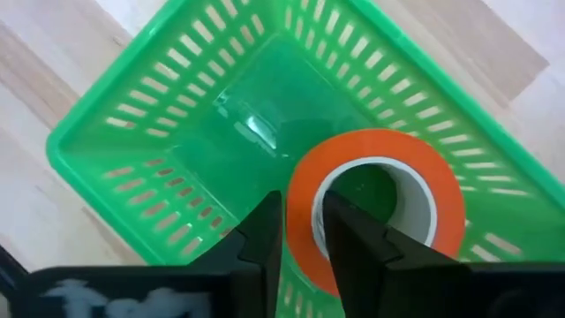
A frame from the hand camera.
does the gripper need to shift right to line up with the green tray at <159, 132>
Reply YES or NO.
NO.

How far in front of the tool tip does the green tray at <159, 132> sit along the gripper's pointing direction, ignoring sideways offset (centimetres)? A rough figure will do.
5 cm or so.

